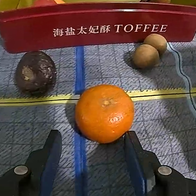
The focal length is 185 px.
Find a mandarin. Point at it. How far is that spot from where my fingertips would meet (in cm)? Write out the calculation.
Where the fingertips would meet: pixel (91, 135), depth ≈ 13.1 cm
Mandarin: pixel (104, 114), depth ≈ 11.7 cm
Forward = object depth - fingertip depth = 11.7 - 13.1 = -1.4 cm
Right of the fingertips ≈ 0.9 cm
Down from the fingertips ≈ -1.8 cm
Total distance = √(forward² + right² + down²) = √((-1.4)² + 0.9² + (-1.8)²) = 2.5 cm
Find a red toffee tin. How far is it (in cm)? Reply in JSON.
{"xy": [100, 28], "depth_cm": 17.9}
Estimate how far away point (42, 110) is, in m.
0.15
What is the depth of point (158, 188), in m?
0.07
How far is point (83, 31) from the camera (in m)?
0.18
